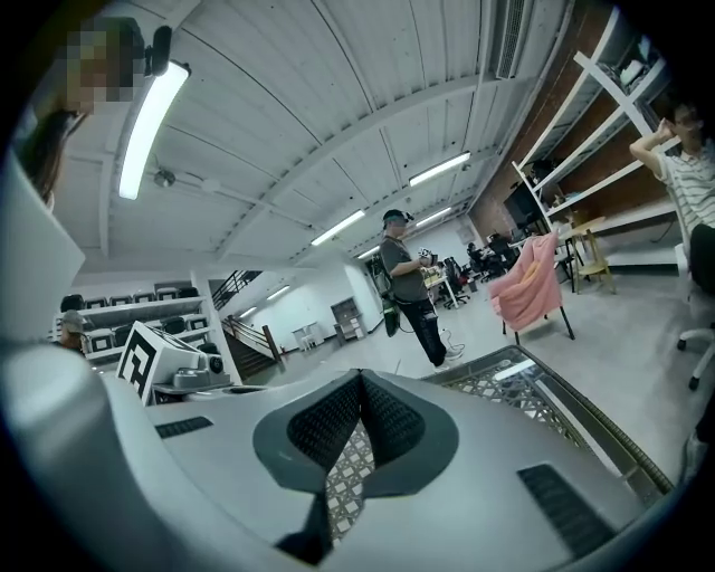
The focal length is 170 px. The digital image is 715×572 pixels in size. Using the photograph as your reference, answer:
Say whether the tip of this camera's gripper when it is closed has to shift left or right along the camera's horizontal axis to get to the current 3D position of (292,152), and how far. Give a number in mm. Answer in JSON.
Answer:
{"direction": "left", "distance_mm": 828}

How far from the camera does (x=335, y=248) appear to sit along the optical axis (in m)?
4.88

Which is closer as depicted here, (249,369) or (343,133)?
(343,133)

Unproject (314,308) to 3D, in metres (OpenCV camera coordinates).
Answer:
(-1.419, 0.702, 5.039)

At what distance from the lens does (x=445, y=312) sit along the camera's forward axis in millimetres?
3605

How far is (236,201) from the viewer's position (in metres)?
1.92

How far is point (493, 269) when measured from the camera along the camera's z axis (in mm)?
4601

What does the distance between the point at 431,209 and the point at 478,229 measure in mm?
1866

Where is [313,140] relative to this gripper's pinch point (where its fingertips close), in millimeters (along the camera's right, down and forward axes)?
(-559, -1801, 1496)

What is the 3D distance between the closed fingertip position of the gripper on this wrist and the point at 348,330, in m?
5.07

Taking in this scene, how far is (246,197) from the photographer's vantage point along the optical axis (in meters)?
1.84

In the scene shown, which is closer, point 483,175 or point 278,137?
point 278,137

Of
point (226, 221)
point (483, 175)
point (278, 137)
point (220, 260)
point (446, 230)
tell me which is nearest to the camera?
point (278, 137)

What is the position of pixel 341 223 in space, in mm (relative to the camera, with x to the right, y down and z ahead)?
(-366, -1174, 3055)

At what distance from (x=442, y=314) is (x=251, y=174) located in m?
4.25

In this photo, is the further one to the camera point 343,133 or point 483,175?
point 483,175

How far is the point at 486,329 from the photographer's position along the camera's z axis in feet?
6.37

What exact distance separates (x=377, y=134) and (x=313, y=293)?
14.015 ft

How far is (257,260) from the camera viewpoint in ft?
11.54

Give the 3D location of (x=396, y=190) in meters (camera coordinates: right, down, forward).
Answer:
(0.781, -2.118, 3.392)

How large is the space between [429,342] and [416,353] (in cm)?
104.0

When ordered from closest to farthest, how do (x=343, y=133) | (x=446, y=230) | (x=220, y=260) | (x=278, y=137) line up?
(x=278, y=137) → (x=343, y=133) → (x=220, y=260) → (x=446, y=230)

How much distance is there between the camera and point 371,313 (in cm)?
521.0

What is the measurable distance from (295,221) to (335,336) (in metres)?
3.50

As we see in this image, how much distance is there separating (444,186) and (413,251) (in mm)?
2140

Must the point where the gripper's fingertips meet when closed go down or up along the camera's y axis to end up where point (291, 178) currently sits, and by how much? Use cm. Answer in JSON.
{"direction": "up", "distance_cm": 146.3}

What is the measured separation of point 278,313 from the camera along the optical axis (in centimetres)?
518.4
